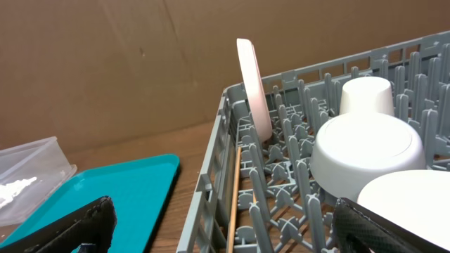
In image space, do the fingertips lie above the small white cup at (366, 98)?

no

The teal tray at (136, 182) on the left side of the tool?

yes

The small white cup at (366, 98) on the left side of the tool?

no

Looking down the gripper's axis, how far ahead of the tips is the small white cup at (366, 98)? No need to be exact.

approximately 21 cm

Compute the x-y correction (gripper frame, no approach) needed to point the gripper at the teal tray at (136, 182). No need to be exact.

18 cm left, 23 cm down

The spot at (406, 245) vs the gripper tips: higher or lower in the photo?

lower

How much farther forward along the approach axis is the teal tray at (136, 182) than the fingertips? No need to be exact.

approximately 31 cm

